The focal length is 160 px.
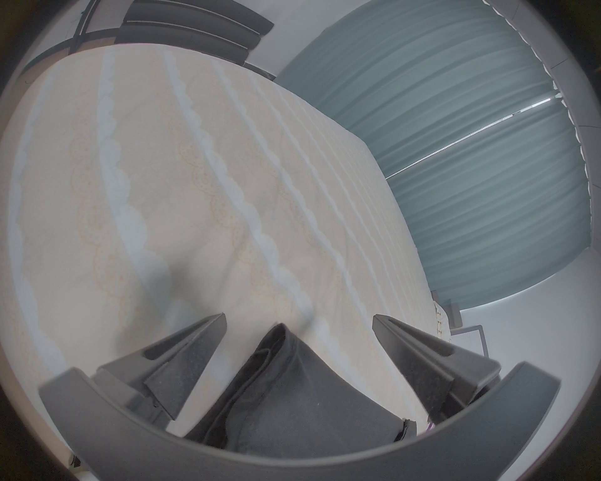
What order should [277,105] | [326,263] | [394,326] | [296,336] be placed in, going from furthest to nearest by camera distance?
1. [277,105]
2. [326,263]
3. [296,336]
4. [394,326]

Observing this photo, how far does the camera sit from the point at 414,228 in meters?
1.346

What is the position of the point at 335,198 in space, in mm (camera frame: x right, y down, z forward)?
(59, -69, 259)

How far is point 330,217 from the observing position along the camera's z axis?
8.77 inches

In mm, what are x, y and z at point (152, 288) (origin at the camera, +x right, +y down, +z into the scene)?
(-75, 24, 63)

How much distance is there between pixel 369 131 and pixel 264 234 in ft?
5.372

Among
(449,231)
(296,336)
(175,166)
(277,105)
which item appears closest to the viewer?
(175,166)

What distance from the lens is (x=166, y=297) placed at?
6.7 cm

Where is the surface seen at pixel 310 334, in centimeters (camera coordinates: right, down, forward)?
(0.9, 8.0, 12.7)

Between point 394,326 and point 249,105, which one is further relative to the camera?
point 249,105

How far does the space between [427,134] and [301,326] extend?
5.538 feet

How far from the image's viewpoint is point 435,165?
3.423ft

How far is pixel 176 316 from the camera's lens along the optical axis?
0.067m

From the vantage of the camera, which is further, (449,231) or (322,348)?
(449,231)

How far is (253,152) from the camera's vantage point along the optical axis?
15.6cm

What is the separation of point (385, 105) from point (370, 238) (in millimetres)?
1546

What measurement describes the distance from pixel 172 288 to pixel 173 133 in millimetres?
118

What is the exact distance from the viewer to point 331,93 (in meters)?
1.264

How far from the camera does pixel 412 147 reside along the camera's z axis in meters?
1.105

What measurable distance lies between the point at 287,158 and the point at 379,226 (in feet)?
1.026

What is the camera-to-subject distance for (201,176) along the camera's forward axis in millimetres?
104

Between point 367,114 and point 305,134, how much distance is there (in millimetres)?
1452

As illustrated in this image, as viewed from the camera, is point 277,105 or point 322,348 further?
point 277,105
